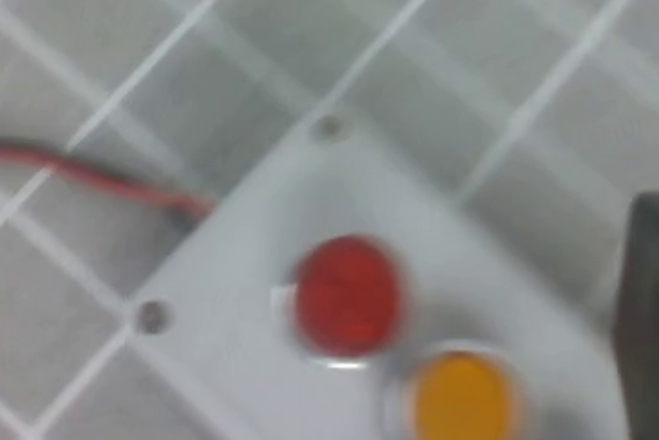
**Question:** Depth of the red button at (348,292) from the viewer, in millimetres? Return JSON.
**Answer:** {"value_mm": 234}

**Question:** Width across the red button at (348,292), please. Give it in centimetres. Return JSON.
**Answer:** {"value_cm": 2.3}

